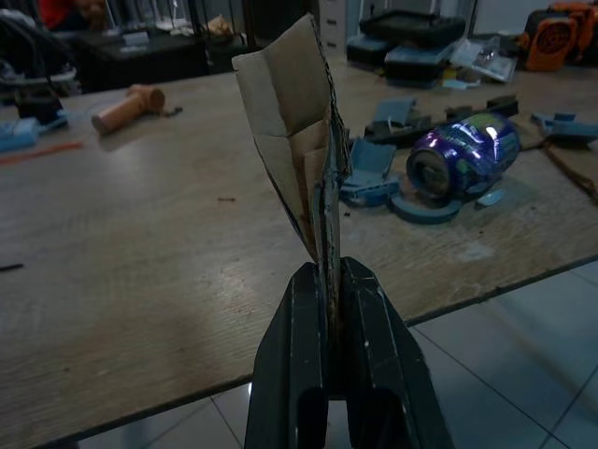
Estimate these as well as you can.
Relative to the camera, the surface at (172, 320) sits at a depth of 26.4 cm.
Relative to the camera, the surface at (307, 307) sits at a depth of 8.0 cm.
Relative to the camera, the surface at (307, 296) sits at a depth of 8.4 cm.
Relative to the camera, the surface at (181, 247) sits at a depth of 33.0 cm.
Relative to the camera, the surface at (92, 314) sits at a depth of 27.2 cm.
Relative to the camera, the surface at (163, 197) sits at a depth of 40.4 cm.
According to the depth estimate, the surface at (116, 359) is 24.1 cm from the camera.
